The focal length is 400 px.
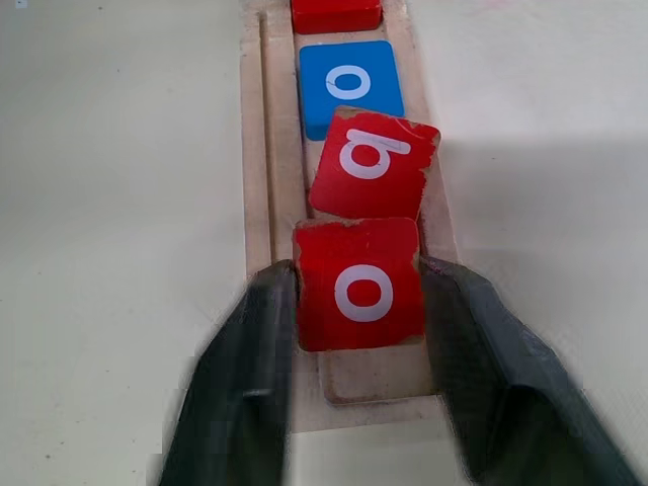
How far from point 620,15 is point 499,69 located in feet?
0.179

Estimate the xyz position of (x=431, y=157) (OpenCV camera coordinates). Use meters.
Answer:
(0.031, -0.023, 0.108)

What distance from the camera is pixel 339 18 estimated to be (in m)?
0.140

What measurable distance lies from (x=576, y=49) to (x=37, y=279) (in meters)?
0.201

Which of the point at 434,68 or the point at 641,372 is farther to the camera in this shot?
the point at 434,68

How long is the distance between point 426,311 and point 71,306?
0.103 meters

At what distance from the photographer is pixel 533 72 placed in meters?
0.143

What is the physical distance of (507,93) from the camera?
140mm

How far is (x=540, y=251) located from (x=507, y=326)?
2.69 inches

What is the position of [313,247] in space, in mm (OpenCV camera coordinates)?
(-1, 1, 96)

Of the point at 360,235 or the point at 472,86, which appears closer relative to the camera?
the point at 360,235

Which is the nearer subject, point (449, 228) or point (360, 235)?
point (360, 235)

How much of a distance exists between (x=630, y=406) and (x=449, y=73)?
0.389 ft

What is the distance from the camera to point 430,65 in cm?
14.4

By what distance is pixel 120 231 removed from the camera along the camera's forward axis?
4.94 inches

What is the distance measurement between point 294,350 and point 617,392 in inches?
3.81

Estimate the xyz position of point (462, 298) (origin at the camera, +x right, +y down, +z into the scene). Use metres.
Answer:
(0.026, 0.010, 0.073)

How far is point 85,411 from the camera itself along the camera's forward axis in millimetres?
110

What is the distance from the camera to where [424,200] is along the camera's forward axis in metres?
0.125

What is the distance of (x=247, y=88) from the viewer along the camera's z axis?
136 mm

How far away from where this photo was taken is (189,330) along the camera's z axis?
11.6 centimetres
